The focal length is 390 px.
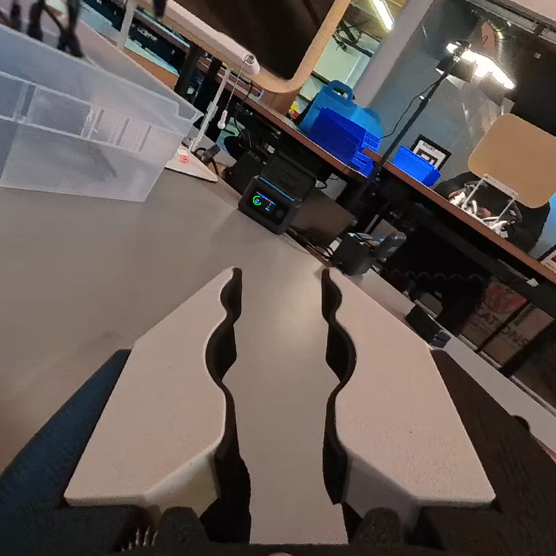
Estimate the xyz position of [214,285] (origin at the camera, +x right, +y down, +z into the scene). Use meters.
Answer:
(-0.020, 0.003, 0.122)

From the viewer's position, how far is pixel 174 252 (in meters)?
0.345

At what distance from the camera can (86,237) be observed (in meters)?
0.291

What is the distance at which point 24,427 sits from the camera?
0.494 ft

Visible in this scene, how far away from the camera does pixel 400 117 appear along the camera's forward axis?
3.902 m

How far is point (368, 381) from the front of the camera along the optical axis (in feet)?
0.274

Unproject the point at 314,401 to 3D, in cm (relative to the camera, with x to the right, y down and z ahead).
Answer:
(2.6, 8.9, 27.0)

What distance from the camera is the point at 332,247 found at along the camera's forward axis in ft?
2.242

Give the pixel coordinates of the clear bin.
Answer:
(28, 122)

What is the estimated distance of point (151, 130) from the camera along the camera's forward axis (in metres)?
0.337

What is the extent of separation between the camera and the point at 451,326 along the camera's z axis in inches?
84.87
